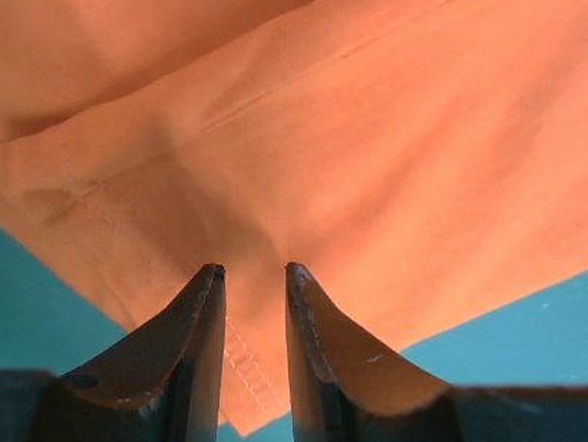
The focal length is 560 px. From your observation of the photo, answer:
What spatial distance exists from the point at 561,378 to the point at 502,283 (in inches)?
3.13

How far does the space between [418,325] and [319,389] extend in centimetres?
11.6

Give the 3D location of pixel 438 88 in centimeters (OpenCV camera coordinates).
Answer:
(3.5, -3.2, 13.7)

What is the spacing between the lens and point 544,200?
163 millimetres

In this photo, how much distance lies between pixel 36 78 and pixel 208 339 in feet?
0.228

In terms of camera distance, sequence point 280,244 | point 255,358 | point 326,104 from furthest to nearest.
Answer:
point 255,358 > point 280,244 > point 326,104

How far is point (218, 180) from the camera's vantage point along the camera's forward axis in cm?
13.7

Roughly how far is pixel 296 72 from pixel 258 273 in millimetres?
59

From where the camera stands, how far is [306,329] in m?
0.100

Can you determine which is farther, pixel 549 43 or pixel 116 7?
pixel 549 43

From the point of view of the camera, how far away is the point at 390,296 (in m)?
0.173

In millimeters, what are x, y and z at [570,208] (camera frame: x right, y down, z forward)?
(79, -4, 167)

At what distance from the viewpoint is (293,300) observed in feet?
0.390

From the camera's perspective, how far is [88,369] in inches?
3.07

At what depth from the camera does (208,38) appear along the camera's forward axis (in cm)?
11.9

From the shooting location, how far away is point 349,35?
12.3 centimetres

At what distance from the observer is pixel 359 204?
151mm

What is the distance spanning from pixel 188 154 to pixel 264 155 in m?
0.018

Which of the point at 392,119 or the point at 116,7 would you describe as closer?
the point at 116,7

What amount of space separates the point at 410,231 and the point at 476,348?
0.239 ft

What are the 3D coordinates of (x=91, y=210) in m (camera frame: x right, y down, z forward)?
(-0.050, -0.003, 0.134)

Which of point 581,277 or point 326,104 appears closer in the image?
point 326,104

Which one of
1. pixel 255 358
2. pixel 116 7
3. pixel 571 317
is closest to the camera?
pixel 116 7
